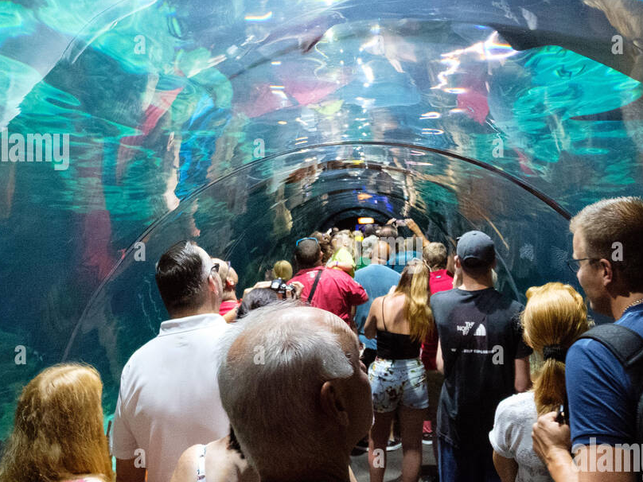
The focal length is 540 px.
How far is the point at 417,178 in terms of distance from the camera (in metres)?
10.1

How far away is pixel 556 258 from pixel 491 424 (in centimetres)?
405

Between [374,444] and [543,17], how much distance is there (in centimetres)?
352

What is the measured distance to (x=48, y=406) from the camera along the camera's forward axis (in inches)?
77.1

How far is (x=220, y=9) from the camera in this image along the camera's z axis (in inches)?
153

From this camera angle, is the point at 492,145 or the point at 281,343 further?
the point at 492,145

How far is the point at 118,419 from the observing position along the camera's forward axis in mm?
2589

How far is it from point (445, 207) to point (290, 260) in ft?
17.8

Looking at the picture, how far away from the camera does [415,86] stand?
553 centimetres

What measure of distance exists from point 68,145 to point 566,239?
18.3 ft

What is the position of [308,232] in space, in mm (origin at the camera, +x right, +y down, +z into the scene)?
(-340, -213, 16598)

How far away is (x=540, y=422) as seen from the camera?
2.00 m

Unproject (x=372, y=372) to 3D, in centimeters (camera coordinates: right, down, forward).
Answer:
(44, 114, 461)

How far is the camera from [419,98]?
5825 millimetres

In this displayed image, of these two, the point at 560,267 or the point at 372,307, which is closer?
the point at 372,307

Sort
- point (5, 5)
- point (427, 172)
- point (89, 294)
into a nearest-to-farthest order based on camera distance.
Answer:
1. point (5, 5)
2. point (89, 294)
3. point (427, 172)

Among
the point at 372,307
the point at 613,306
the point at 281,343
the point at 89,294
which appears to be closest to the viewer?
the point at 281,343

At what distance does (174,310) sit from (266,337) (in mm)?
1610

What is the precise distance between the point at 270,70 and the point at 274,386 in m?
4.07

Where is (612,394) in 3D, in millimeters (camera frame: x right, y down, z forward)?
(935, 491, 1625)

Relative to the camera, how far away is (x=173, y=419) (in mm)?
2470

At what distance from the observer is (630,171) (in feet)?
16.3
